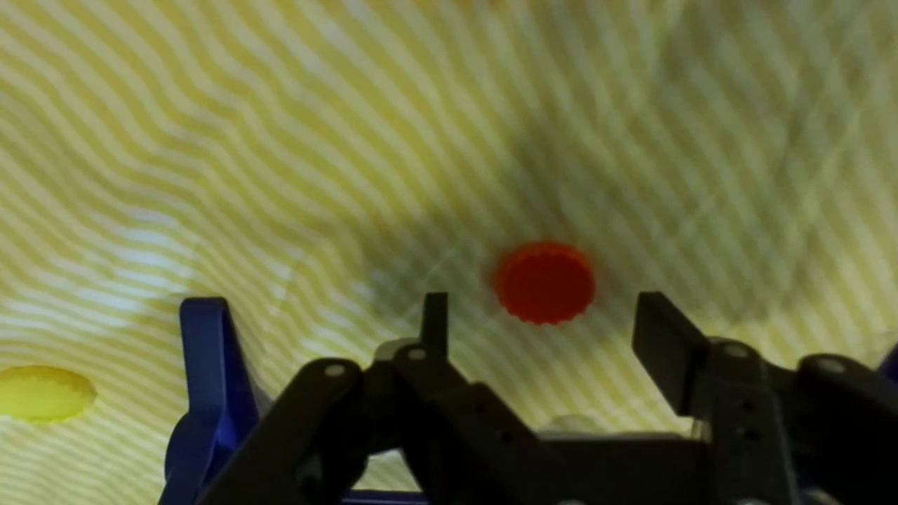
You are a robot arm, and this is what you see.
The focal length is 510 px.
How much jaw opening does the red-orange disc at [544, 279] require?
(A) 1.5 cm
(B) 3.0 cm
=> B
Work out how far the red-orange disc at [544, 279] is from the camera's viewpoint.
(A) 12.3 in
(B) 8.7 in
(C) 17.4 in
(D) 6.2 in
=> D
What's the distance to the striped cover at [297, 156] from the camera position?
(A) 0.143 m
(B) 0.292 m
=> A
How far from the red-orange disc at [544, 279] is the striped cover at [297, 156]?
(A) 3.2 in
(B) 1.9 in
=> A
